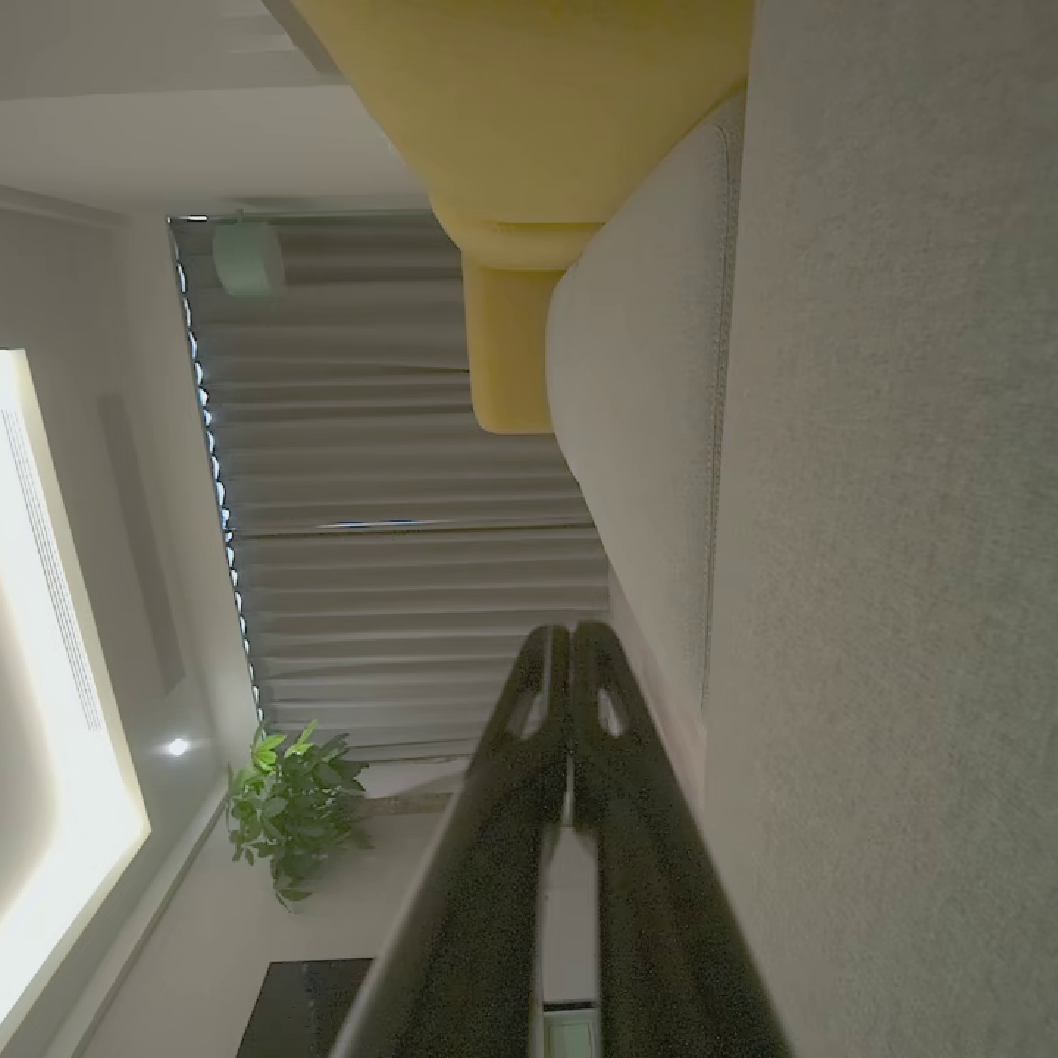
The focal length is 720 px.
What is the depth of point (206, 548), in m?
3.881
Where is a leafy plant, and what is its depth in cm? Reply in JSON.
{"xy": [291, 810], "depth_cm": 336.5}
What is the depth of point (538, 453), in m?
3.821
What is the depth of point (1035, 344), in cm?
15.5
